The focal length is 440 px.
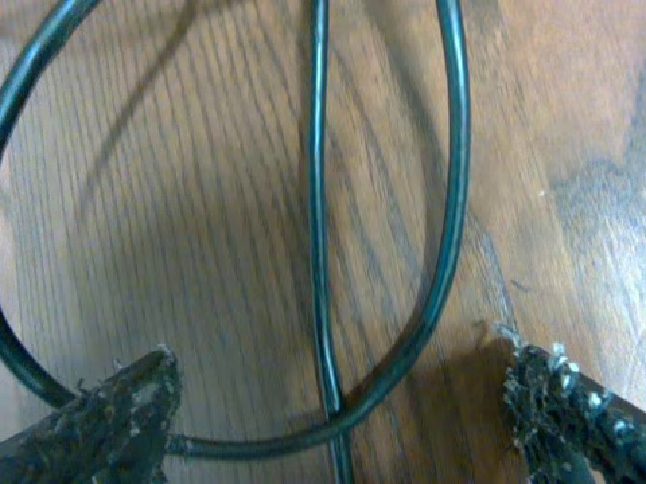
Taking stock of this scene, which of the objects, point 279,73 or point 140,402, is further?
point 279,73

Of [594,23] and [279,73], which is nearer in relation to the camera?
[594,23]

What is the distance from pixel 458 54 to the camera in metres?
0.104

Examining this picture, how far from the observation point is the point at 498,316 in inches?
3.86

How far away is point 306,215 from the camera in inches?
4.73

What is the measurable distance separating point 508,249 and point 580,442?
0.135 ft

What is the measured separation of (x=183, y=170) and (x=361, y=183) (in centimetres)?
6.0

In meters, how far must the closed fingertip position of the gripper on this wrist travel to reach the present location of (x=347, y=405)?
0.018

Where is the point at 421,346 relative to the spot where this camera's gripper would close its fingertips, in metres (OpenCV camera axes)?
(0.020, -0.009, 0.009)

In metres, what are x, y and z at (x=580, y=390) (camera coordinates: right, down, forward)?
(0.047, 0.027, 0.077)

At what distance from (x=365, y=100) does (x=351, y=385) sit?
75mm

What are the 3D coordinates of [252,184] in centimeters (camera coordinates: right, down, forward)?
(-2.0, -1.7, 12.8)

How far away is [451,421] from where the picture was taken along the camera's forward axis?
0.101 m

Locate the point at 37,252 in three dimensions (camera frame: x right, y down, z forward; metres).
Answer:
(-0.106, 0.004, 0.165)

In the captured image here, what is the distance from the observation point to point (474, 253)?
0.332 feet

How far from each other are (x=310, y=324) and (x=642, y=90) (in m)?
0.094

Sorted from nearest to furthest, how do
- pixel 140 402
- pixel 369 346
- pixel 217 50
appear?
pixel 140 402 < pixel 369 346 < pixel 217 50

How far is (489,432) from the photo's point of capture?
97 mm

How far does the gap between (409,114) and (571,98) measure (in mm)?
37

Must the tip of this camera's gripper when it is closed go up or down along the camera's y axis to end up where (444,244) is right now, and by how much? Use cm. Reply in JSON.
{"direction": "up", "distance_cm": 3.4}

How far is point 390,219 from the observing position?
0.361 ft

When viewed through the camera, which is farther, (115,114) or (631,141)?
(115,114)

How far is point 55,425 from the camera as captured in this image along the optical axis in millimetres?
67

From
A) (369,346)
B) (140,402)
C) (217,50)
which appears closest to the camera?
(140,402)

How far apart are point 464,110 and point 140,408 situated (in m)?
0.096

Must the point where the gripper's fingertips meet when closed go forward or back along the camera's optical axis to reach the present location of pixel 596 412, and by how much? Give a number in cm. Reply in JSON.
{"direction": "back", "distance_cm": 2.3}

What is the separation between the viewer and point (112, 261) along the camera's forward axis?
0.489ft
